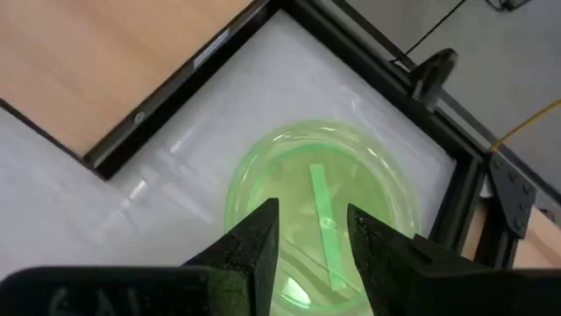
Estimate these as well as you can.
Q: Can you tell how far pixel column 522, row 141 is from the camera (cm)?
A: around 167.7 cm
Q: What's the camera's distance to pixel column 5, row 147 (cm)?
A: around 15.8 cm
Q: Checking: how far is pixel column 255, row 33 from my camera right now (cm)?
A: around 23.4 cm
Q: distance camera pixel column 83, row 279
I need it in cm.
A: around 3.6 cm
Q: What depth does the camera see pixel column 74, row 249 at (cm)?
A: around 15.6 cm
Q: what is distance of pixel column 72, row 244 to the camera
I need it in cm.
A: around 15.7 cm
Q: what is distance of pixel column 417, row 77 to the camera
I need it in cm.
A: around 25.4 cm
